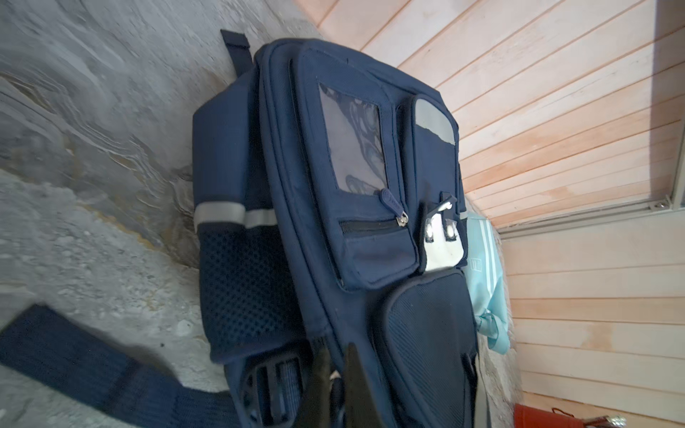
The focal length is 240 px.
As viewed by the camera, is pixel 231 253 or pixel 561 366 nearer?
pixel 231 253

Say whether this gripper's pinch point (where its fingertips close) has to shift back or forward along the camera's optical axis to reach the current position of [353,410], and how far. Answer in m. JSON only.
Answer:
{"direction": "back", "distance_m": 0.032}

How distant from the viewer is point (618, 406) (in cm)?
56.7

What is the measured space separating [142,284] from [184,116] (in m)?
0.125

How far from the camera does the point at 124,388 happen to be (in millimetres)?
139

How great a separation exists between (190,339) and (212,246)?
0.271 feet

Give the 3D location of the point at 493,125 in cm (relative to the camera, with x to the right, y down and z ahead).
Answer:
(33.3, -18.6, 50.3)

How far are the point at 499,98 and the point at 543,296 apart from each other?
1.996 feet

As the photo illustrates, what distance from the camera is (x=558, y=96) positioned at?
0.433 meters

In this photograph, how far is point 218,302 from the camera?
12.5 cm

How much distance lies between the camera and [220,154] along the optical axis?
5.53 inches

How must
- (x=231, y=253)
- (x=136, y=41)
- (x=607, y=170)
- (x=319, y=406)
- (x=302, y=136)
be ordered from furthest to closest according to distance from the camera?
(x=607, y=170), (x=136, y=41), (x=302, y=136), (x=231, y=253), (x=319, y=406)

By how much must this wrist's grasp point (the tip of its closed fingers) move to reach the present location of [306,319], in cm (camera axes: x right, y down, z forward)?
(-1.4, -0.4, 2.8)

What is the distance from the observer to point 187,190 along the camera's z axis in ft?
0.612

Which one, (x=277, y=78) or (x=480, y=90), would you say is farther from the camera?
(x=480, y=90)

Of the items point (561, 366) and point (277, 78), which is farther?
point (561, 366)

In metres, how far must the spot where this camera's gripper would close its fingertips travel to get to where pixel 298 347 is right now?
0.040

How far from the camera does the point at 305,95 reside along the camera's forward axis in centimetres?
16.1

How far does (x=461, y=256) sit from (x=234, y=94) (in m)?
0.301

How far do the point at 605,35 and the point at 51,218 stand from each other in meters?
0.645

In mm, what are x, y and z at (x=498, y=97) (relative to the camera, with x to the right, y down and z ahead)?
(304, -215, 448)

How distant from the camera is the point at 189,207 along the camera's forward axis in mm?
185

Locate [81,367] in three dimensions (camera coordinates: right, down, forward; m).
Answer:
(-0.139, 0.075, 0.131)

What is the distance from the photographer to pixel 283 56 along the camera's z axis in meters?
0.166

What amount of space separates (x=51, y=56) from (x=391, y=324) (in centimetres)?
27.3

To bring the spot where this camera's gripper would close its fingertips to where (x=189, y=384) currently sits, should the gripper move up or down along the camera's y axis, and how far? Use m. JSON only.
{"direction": "down", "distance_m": 0.053}

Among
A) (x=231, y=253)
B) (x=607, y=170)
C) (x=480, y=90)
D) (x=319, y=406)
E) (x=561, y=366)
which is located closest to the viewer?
(x=319, y=406)
